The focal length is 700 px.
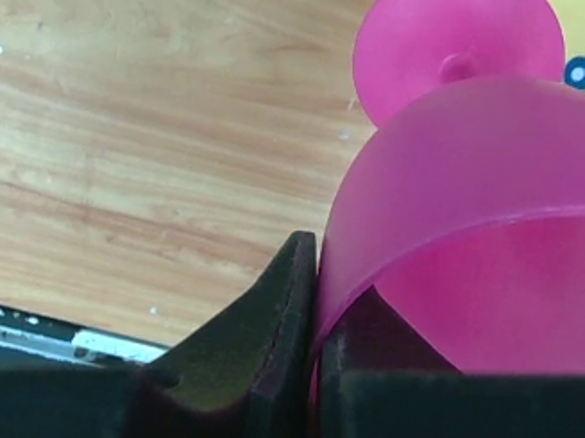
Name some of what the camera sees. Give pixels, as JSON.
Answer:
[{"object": "pink wine glass", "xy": [573, 222]}]

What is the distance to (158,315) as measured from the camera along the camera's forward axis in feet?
1.345

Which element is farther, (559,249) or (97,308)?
(97,308)

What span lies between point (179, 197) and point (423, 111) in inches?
10.91

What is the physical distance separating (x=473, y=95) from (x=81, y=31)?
0.293 m

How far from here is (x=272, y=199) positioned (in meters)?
0.395

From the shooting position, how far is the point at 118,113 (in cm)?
38.0

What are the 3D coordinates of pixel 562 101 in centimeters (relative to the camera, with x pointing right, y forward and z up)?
(4.7, 11.7, 2.1)

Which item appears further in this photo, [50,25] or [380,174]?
[50,25]

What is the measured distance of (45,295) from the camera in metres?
0.405

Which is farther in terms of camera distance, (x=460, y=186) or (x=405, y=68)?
(x=405, y=68)

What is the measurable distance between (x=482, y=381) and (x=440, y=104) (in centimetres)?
10.0

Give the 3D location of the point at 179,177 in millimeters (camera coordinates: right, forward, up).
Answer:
(-61, 390, 23)

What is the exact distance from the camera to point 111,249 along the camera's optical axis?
0.399m

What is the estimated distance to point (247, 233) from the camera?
0.399 m

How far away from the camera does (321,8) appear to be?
36.8 centimetres

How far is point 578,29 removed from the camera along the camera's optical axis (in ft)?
1.164

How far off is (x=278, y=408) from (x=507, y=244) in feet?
0.374
